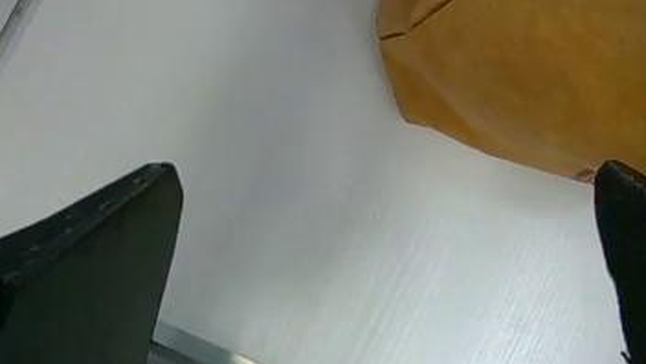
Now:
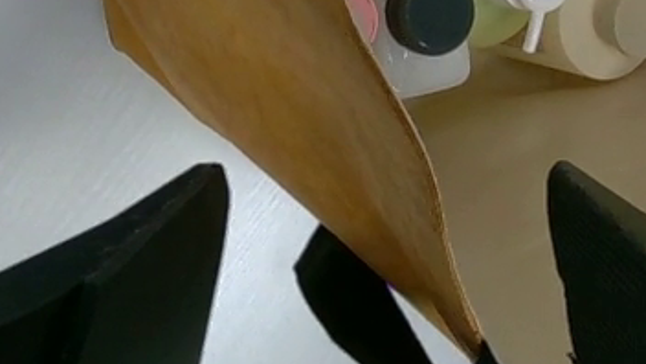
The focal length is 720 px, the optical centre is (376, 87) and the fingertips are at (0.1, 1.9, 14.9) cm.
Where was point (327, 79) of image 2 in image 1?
[639, 9]
